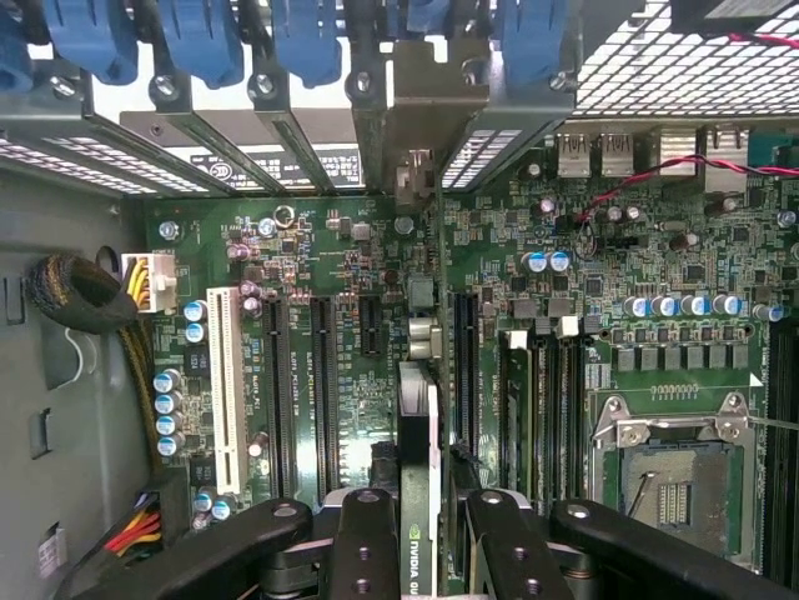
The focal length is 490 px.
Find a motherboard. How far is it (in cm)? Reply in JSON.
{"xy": [337, 239], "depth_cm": 21.2}
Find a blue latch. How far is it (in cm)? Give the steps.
Pixel: (305, 38)
Edges: (274, 45), (339, 42)
Span in pixels = sqrt((339 - 274)**2 + (45 - 42)**2) = 65 px
Real span ~ 1.2 cm
Distance from the camera = focal length * real span / span in pixels = 490 * 1.2 / 65 = 9.0 cm
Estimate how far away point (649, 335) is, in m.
0.218
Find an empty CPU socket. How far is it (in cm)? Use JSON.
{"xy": [674, 481], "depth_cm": 22.2}
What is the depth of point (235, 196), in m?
0.208
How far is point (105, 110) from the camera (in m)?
0.103
